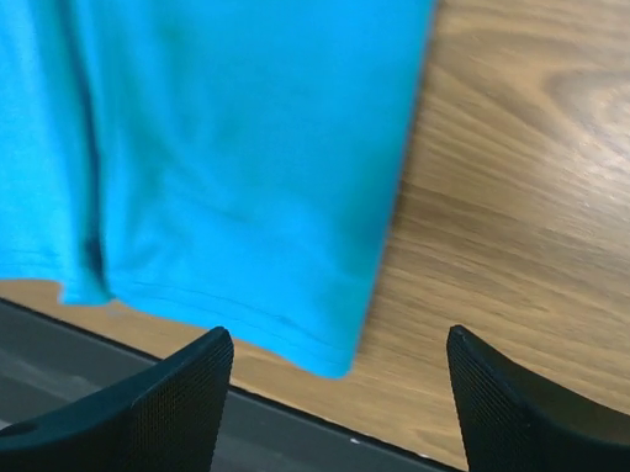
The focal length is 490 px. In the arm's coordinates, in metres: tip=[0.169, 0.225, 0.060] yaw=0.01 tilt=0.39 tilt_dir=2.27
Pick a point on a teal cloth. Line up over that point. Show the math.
Teal cloth: at (184, 146)
Where the gripper would land: (368, 265)
Error right in the image ~ -0.069 m
Error up in the image ~ 0.043 m
Image right, in the arm's axes = (cos(yaw), sin(yaw)) = (cos(0.01), sin(0.01)) = (1.000, 0.010)
Image up, in the arm's axes = (-sin(yaw), cos(yaw)) = (-0.010, 1.000)
Move = error right * image right + error up * image up = -0.069 * (1.000, 0.010) + 0.043 * (-0.010, 1.000) = (-0.069, 0.042) m
Goal = tip + move = (0.169, 0.225) + (-0.069, 0.042) = (0.100, 0.267) m
Length of the move = sqrt((-0.069)**2 + 0.042**2) = 0.081 m
Lined up already (within 0.02 m)? 0.081 >= 0.02, so no
